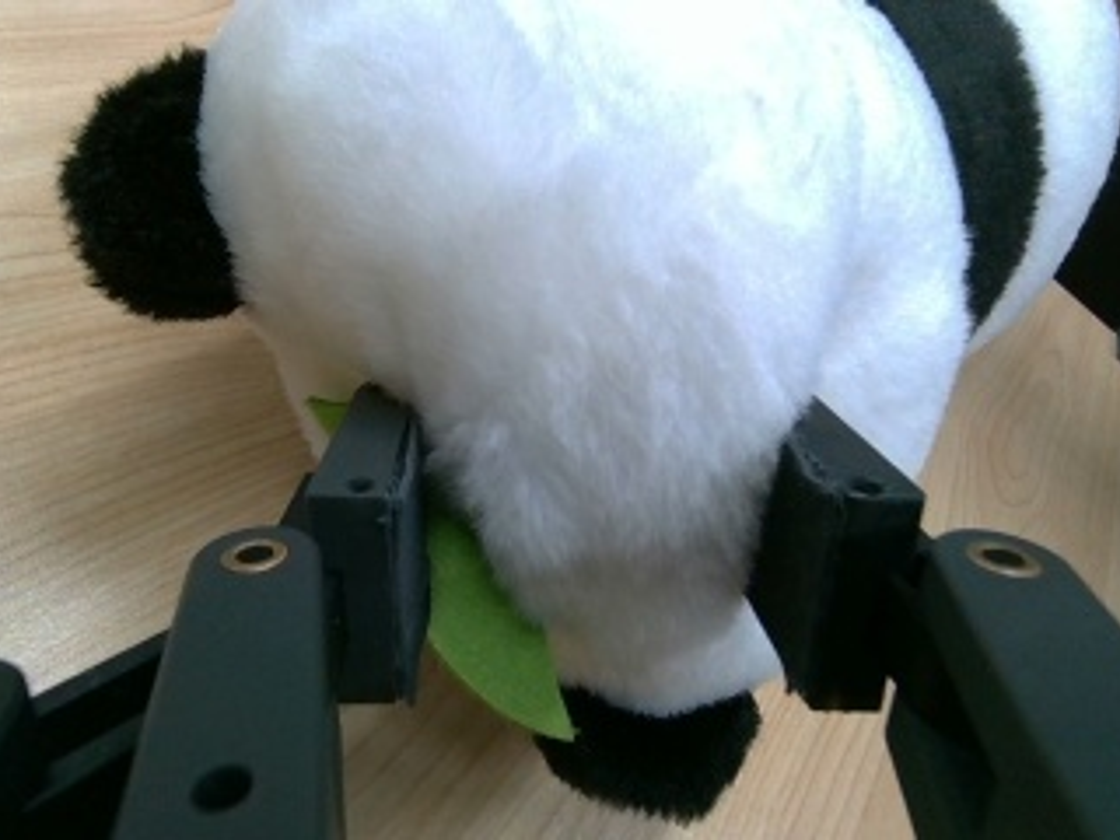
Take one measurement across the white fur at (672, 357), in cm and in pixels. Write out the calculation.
True size ≈ 9.3 cm
Edges: (281, 357), (957, 357)
Size in pixels = 957 - 281 = 676 px
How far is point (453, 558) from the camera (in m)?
0.093
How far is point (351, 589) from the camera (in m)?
0.075
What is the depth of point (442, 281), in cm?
8.1
